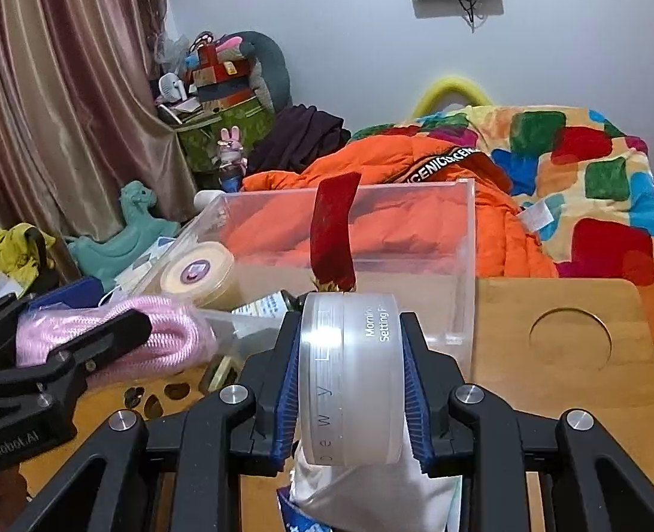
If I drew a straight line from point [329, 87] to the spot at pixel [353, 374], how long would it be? 195 centimetres.
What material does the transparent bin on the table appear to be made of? Clear plastic
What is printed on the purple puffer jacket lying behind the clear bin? The puffer jacket is orange rather than purple, and it bears dark lettering on a black band.
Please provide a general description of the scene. A black gripper holds a translucent cylindrical object above a cluttered wooden table, with a clear bin, a roll of tape and a bundle of cord nearby. Behind the table are a puffy garment, a multicoloured patterned fabric and a pile of toys and boxes. Shiny curtains hang on the left against a pale wall.
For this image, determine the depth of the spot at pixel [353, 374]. 10 centimetres.
